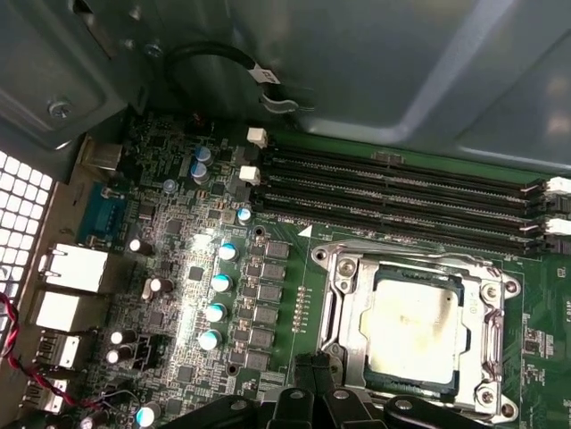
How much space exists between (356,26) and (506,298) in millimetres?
143

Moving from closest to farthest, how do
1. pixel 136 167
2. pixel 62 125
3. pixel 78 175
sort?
1. pixel 62 125
2. pixel 78 175
3. pixel 136 167

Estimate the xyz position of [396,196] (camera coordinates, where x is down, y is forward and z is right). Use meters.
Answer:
(-0.012, 0.181, 0.058)

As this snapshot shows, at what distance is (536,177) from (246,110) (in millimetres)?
155

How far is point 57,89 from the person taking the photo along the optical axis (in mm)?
114

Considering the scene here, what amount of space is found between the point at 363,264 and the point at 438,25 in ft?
0.332

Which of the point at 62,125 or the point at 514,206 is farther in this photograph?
the point at 514,206

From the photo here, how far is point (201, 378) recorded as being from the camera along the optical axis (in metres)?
0.163

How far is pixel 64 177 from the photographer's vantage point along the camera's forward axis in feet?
0.497

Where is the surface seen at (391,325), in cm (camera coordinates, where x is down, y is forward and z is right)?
(4.8, 16.1, 4.9)

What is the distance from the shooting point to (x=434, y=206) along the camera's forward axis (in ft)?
0.587

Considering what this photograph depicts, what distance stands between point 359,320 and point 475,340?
5.4cm

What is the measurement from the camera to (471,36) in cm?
11.3

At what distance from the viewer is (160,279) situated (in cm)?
16.3

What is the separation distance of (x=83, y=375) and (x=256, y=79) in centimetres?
15.5

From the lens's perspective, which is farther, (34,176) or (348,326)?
(348,326)

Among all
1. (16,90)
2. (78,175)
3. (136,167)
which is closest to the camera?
(16,90)

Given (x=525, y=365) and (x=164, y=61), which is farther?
(x=525, y=365)

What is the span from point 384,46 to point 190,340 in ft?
0.491

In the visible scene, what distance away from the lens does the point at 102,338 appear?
16.6cm

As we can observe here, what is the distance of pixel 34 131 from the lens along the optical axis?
0.124 m

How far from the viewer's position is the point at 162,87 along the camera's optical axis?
16.4 centimetres

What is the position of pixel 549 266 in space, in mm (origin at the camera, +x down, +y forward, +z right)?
(23, 175, 132)
